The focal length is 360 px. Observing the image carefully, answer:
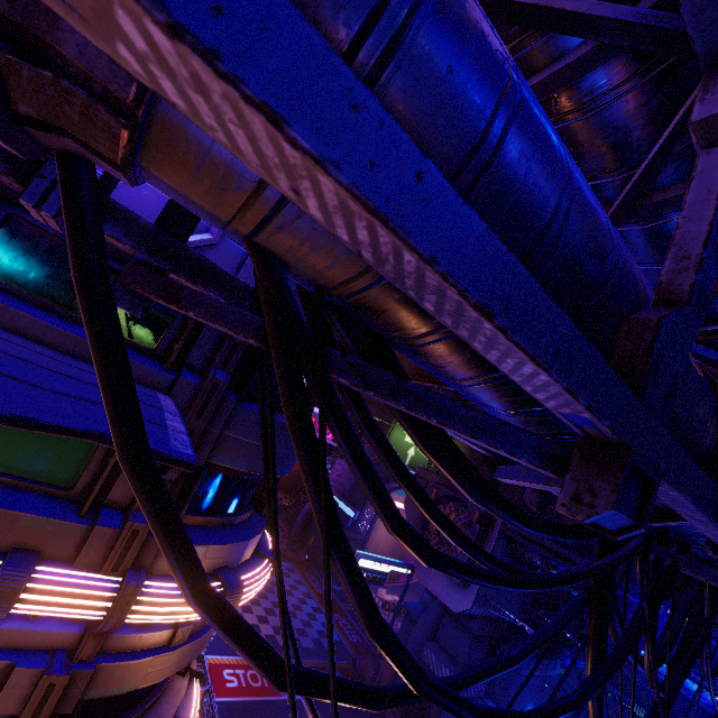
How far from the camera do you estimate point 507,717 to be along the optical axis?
287 centimetres

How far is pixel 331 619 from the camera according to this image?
184cm

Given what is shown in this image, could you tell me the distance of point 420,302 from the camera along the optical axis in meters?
1.02

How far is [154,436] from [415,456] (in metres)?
31.1

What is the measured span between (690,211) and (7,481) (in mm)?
9458

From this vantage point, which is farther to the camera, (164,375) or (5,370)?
(164,375)

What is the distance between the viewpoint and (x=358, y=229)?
0.80 metres

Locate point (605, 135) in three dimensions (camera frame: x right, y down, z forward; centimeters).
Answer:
(208, -189, 303)

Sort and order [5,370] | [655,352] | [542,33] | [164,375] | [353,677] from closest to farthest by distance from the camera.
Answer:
[655,352] < [542,33] < [5,370] < [164,375] < [353,677]

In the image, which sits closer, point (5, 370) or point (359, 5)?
point (359, 5)

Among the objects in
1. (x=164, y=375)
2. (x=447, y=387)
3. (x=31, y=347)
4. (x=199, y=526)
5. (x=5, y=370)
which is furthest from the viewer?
(x=447, y=387)

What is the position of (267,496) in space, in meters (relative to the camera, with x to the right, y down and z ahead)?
(-0.53, 0.80, 2.09)

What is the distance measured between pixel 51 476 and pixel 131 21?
8683 mm

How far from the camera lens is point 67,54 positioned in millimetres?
923

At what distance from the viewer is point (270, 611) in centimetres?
2536

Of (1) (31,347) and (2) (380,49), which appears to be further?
(1) (31,347)

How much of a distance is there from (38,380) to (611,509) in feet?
15.1

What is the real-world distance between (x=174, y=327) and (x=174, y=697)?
980cm

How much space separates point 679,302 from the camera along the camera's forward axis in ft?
5.31

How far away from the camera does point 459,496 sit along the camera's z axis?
2138 centimetres

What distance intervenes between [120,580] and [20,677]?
1.96 meters

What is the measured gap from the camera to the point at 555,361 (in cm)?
109

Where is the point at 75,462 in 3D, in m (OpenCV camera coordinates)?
(-5.46, 2.00, 6.92)
